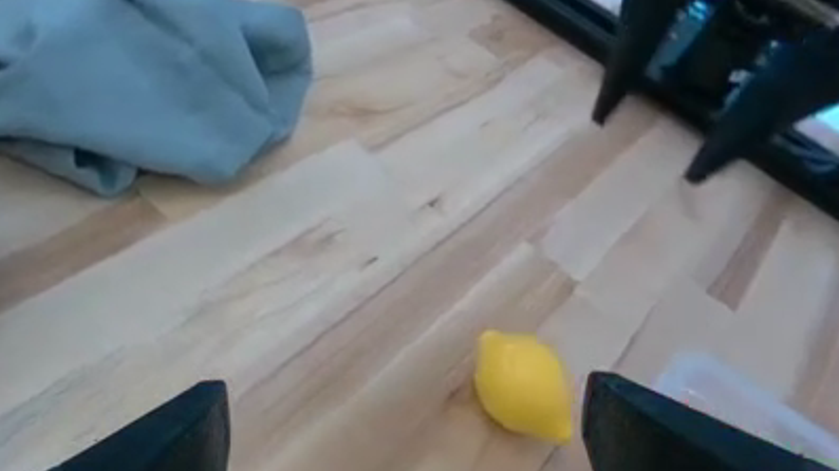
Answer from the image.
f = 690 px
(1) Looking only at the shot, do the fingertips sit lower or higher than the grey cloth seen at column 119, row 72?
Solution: lower
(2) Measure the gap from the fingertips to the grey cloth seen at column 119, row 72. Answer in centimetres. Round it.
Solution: 30 cm
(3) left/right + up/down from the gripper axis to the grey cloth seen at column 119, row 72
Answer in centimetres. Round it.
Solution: left by 13 cm / up by 4 cm
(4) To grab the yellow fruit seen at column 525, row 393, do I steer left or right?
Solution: right
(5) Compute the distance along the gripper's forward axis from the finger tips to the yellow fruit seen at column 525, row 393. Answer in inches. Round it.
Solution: 7 in
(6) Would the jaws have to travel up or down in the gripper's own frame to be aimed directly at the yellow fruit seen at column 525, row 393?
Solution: down
